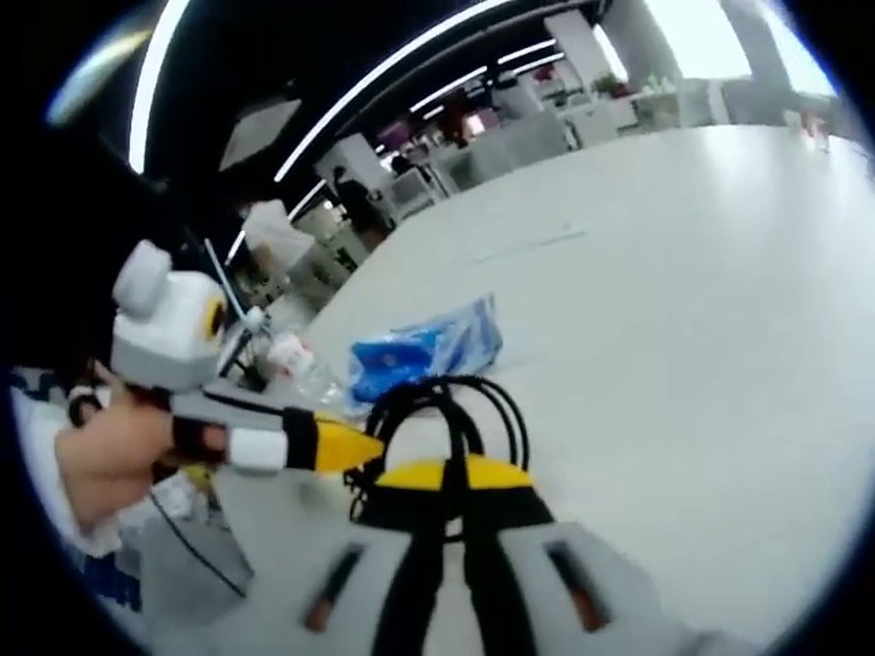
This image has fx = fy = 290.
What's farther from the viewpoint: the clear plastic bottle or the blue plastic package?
the clear plastic bottle
